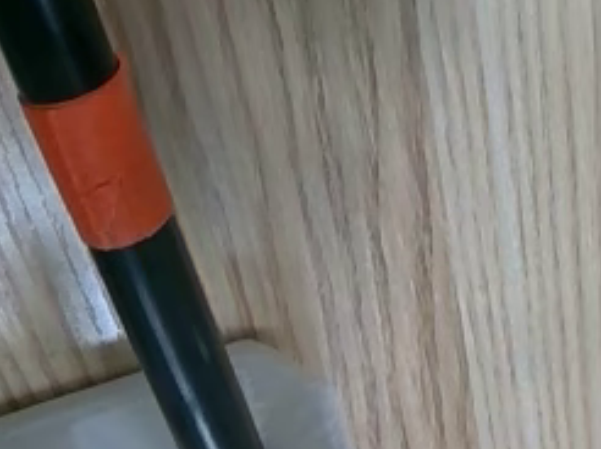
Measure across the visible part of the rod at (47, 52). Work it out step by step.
True span ~ 1.1 cm
Opposite edges: (11, 67), (104, 30)
Span in the image = sqrt((104 - 11)**2 + (67 - 30)**2) = 100 px
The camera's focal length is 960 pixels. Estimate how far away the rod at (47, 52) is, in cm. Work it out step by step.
Distance from the camera = focal length * true span / span in the image = 960 * 1.1 / 100 = 10.6 cm
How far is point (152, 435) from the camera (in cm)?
16.0
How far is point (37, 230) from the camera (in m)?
0.151
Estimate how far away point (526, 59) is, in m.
0.159
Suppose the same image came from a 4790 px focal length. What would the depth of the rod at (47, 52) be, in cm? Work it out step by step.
Distance from the camera = focal length * true span / span in the image = 4790 * 1.1 / 100 = 52.7 cm
